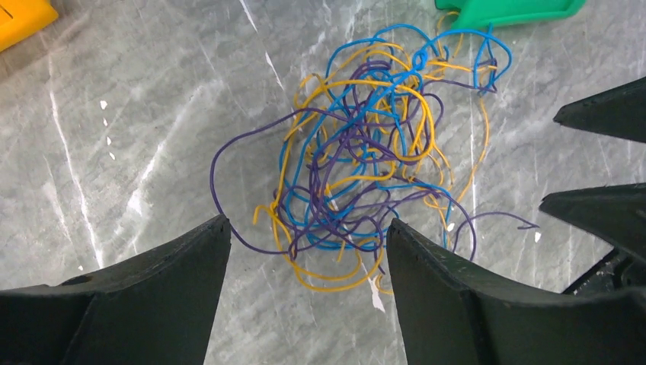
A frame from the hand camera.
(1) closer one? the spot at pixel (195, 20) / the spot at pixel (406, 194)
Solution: the spot at pixel (195, 20)
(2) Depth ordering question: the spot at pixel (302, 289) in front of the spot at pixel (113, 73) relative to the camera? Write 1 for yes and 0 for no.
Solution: 0
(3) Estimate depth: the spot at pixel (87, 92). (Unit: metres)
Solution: around 0.183m
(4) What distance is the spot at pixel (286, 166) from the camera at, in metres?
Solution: around 0.225m
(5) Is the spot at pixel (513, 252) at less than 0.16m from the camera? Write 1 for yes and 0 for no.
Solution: 0
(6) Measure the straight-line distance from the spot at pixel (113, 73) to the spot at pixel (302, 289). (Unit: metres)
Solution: around 0.182m
